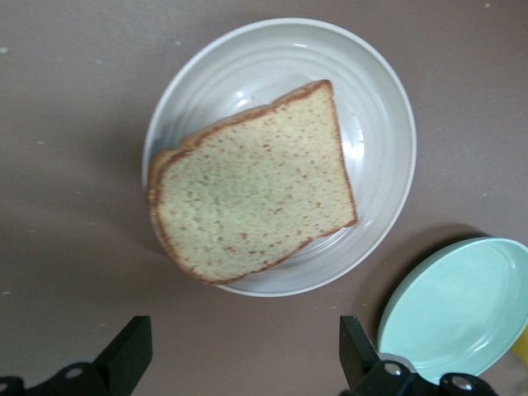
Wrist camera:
To centre the blue plate at x=455, y=315, which direction would be counterproductive to pan, left or right? left
Which half of the picture would contain the part of the blue plate at x=455, y=315, right or left, after a flip that keeps the top and bottom edges where they are? left
